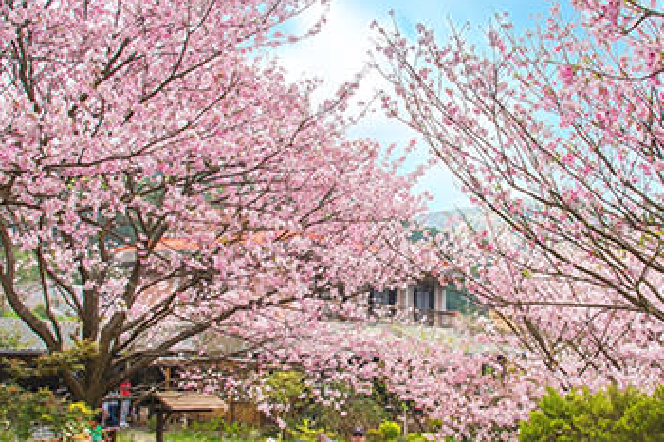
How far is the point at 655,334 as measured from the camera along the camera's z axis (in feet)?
30.8

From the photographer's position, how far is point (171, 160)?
798cm

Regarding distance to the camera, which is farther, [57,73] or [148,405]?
[148,405]

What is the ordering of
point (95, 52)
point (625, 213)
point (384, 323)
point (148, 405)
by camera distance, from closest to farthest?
point (625, 213), point (95, 52), point (384, 323), point (148, 405)

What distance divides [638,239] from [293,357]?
20.2 ft

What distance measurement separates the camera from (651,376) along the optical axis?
28.3 feet

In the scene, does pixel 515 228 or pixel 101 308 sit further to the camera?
pixel 101 308

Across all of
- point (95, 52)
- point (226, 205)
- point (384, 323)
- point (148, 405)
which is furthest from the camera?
point (148, 405)

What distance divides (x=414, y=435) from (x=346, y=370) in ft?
26.5

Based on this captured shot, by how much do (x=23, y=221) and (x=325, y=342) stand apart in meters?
4.72

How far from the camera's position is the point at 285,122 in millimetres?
10034

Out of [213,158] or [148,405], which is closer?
[213,158]

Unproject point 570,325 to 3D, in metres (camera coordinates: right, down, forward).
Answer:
(3.40, 1.49, 9.92)

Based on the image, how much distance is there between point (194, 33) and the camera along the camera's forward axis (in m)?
8.18

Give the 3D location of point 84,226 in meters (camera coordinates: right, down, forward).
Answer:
(-3.04, 0.07, 9.02)

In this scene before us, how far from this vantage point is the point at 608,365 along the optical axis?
8.91 metres

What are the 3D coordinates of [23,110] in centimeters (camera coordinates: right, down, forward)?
(-266, -95, 635)

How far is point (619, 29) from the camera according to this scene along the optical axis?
3598 millimetres

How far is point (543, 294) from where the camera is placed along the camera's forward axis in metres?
10.3

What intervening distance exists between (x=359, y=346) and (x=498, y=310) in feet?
12.6

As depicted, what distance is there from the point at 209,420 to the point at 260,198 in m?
12.3

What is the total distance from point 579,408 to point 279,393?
34.7 feet

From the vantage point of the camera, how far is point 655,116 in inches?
213
